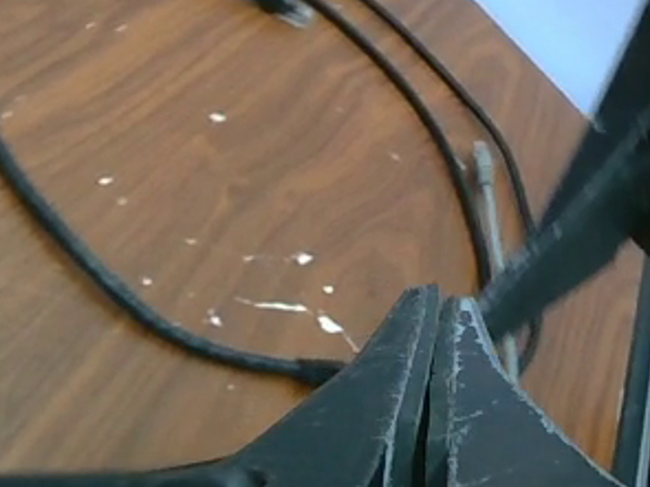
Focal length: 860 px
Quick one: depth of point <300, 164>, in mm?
456 millimeters.
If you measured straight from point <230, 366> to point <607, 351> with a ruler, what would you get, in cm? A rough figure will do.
28 centimeters.
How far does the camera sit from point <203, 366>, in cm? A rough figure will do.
35 centimeters.
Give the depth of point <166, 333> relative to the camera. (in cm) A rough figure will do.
35 centimeters.
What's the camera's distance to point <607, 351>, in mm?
541 millimeters.
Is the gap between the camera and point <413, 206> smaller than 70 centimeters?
Yes.
